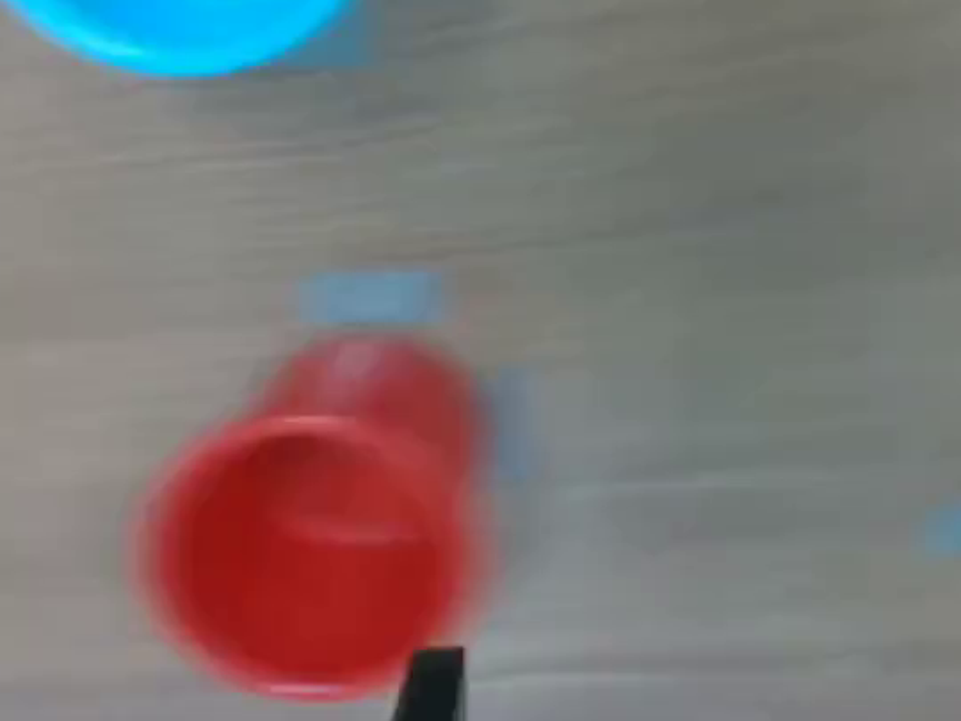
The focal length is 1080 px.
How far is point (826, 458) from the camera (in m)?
0.366
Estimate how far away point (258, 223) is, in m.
0.340
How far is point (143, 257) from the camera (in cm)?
34.6
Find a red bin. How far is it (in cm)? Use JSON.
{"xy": [312, 542], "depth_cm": 37.1}
